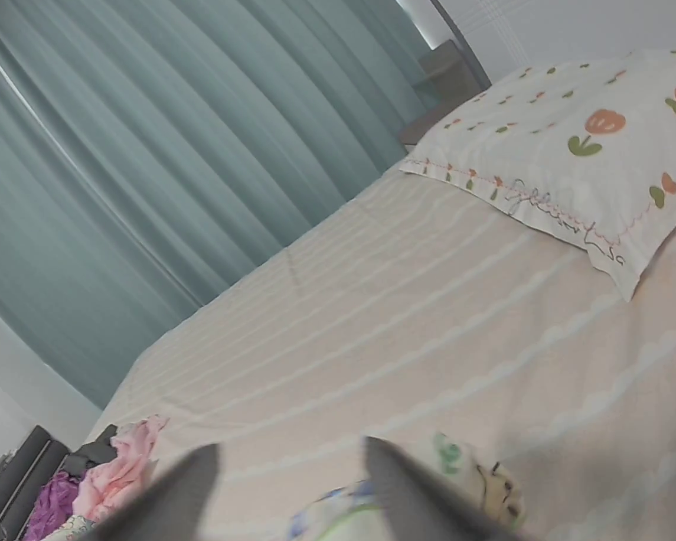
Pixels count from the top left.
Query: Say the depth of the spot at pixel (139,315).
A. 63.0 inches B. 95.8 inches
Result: A
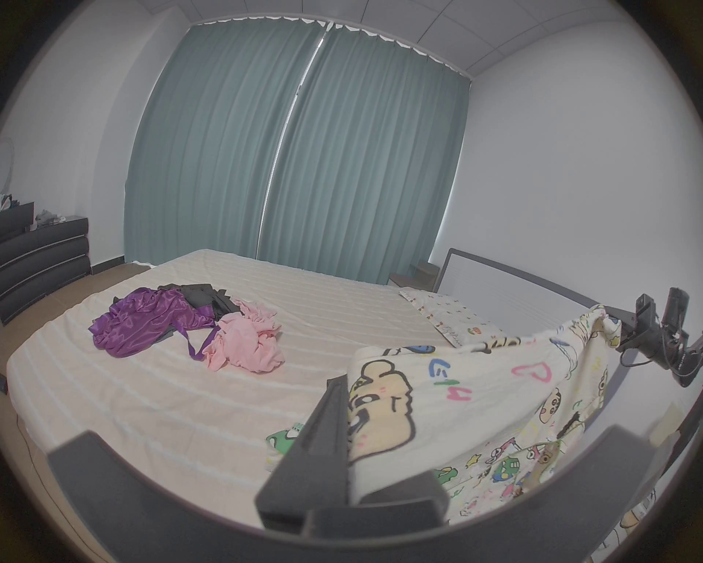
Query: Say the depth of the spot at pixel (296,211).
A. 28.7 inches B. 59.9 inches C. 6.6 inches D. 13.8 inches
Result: B
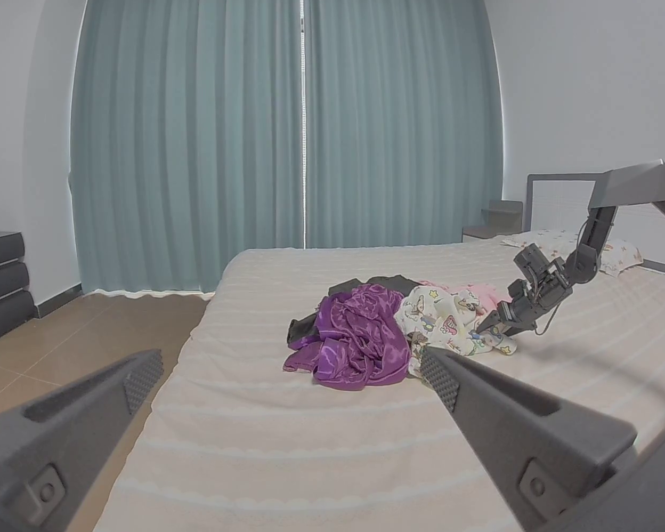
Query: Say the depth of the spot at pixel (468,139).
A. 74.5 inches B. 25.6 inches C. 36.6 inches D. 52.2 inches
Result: A
